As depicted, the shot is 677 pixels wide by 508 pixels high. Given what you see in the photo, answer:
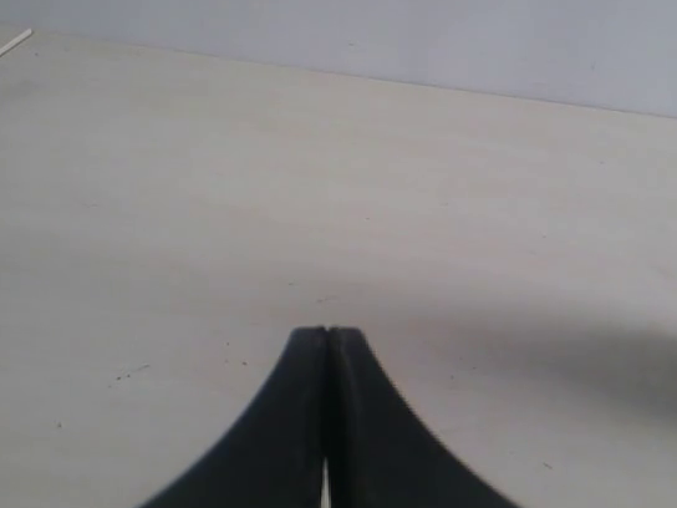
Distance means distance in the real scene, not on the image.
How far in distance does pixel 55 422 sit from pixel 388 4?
48.6 centimetres

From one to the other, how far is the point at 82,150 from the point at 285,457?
466 millimetres

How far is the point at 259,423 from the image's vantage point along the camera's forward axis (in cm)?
8.3

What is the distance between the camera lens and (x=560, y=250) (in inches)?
17.68

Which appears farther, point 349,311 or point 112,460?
point 349,311

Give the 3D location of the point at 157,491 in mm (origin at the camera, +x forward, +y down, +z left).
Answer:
(280, 104, 80)

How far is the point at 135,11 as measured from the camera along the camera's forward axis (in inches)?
24.76

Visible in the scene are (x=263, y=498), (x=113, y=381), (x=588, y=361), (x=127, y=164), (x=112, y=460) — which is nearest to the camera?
(x=263, y=498)

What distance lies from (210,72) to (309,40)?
10.9 cm

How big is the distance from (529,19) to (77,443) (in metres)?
0.545

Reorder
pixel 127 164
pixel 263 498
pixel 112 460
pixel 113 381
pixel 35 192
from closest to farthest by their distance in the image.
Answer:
pixel 263 498 → pixel 112 460 → pixel 113 381 → pixel 35 192 → pixel 127 164

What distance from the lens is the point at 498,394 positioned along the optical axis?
0.343 metres

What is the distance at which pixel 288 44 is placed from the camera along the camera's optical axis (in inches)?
25.14

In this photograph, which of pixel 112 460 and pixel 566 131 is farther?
pixel 566 131

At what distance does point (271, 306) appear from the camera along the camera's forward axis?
1.226ft

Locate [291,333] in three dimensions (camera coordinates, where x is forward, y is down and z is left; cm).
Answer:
(35.5, 4.5, 2.7)

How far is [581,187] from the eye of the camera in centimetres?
51.9

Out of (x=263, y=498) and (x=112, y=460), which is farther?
(x=112, y=460)

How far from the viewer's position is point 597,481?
1.019ft

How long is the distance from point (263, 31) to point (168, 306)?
0.378 metres

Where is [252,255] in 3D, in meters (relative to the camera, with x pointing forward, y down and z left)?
(0.407, 0.001, 0.058)

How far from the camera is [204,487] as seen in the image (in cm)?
6.9

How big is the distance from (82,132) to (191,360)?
26.6 cm
